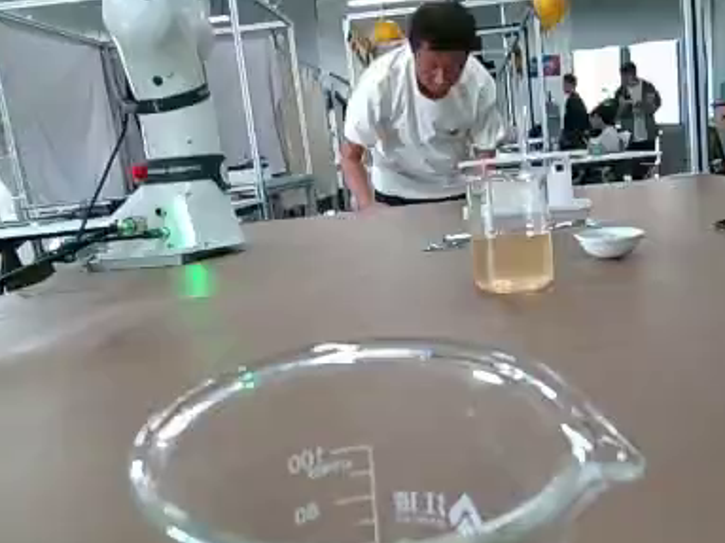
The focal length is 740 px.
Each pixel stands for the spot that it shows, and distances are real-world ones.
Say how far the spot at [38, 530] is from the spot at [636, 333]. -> Approximately 33.9 cm.
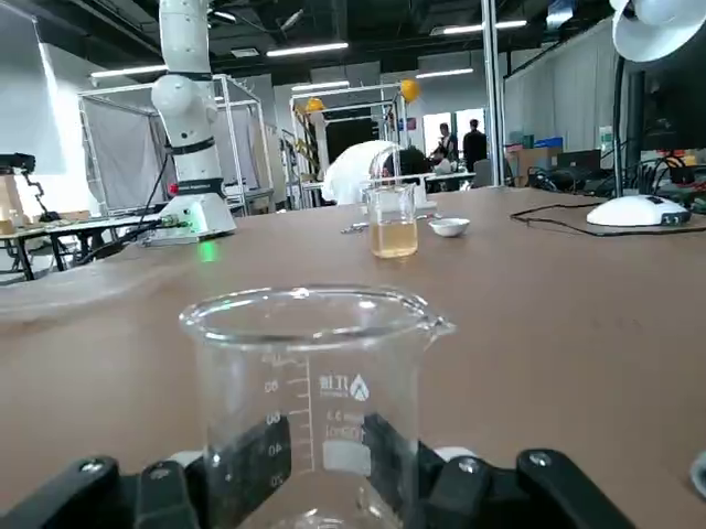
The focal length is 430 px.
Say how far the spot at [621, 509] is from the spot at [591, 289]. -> Approximately 27.5 cm.
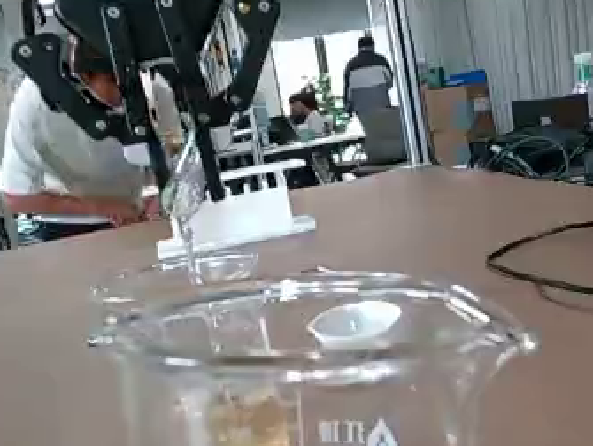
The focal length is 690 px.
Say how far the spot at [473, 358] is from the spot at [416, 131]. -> Approximately 144.0 cm.
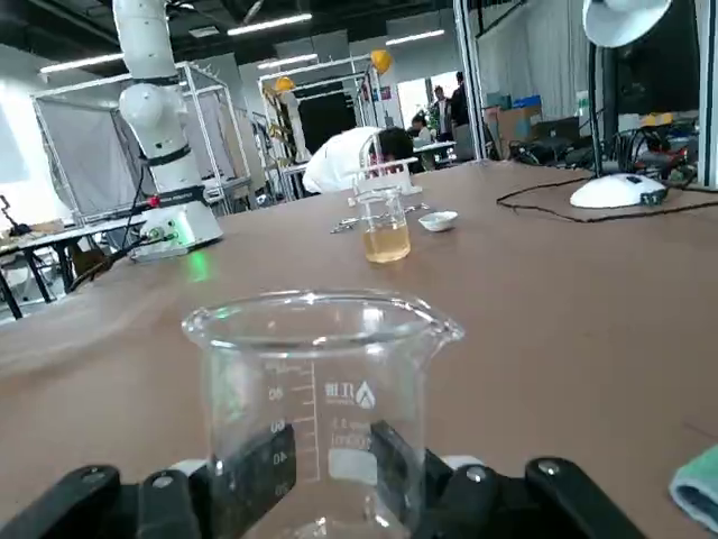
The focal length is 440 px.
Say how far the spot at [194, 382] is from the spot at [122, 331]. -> Approximately 24.9 cm.
